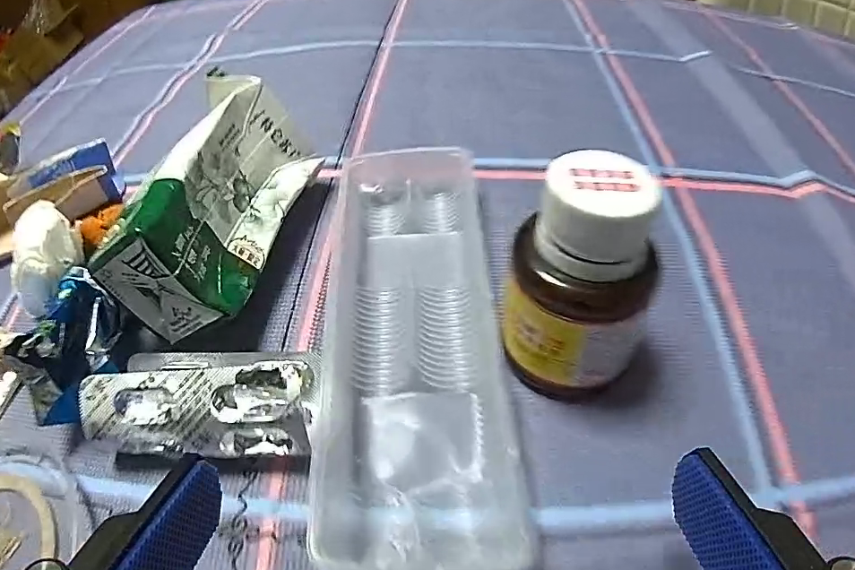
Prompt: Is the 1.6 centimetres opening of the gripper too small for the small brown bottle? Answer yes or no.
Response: yes

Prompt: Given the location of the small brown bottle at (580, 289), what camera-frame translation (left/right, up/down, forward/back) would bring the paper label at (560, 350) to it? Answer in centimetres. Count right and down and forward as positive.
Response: +0.3, -1.7, -1.3

